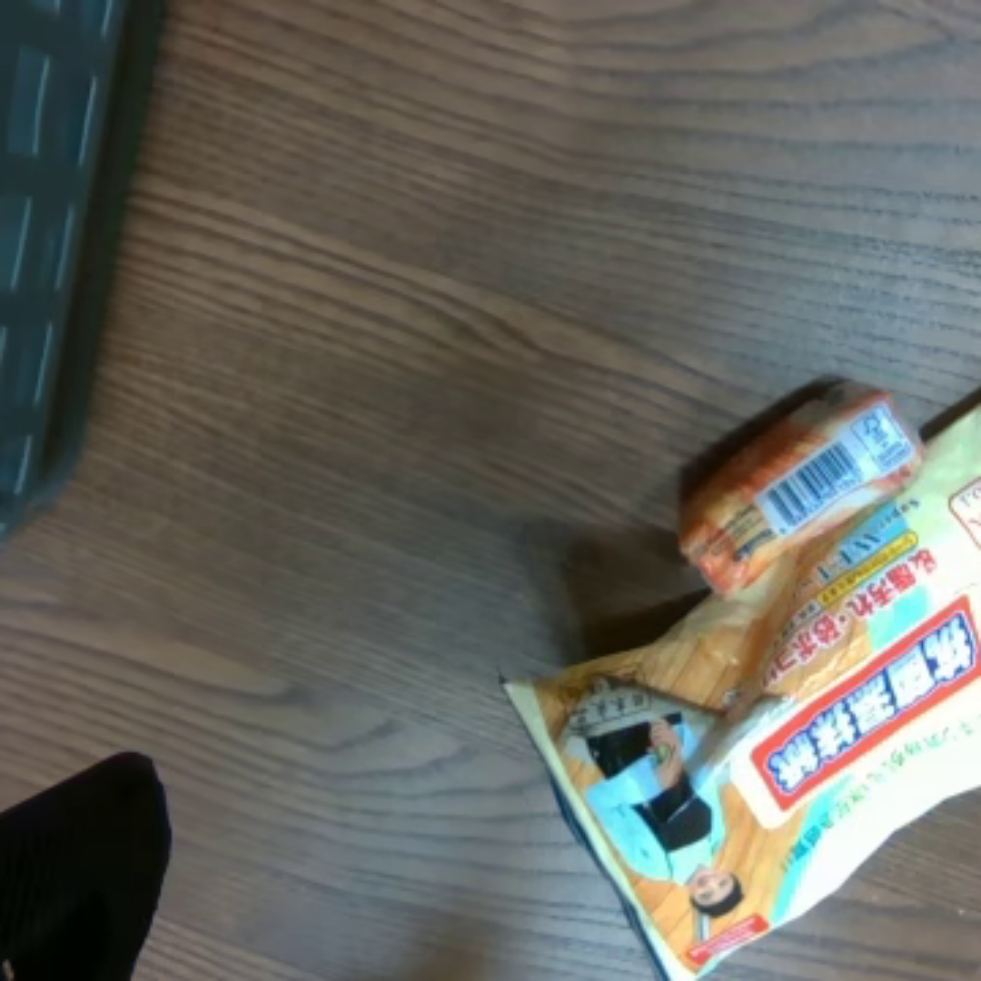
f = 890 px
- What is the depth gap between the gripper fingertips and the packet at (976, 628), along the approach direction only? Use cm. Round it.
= 16
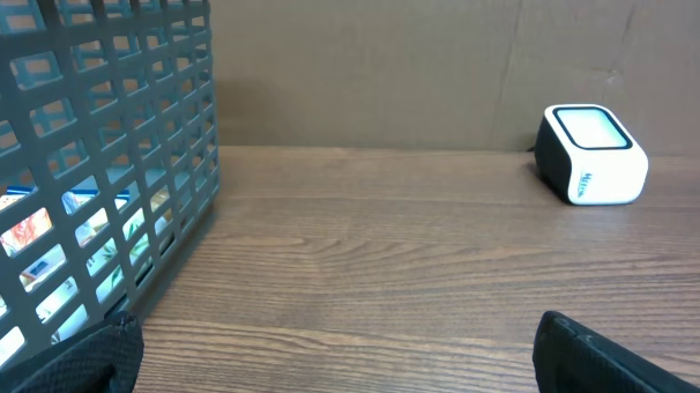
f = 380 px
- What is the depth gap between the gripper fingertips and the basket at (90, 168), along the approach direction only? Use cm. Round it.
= 12
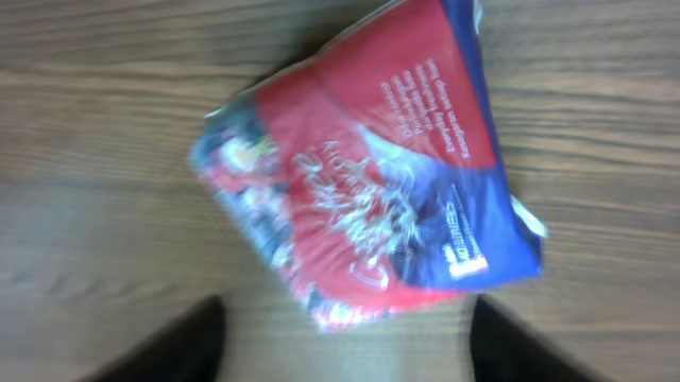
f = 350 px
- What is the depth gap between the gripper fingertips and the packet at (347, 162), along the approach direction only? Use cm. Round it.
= 5
